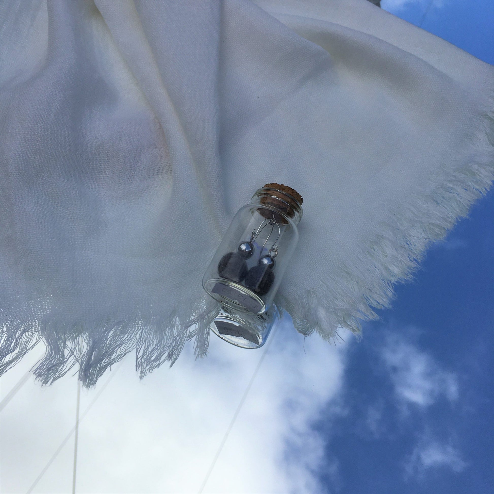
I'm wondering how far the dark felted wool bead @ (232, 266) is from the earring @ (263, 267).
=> I'd say 13 mm.
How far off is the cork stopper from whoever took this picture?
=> Depth: 273 mm.
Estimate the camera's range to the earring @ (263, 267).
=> 271 mm or so.
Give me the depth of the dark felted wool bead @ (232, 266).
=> 270 mm or so.
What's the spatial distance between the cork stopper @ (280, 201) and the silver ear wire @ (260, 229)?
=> About 19 mm.
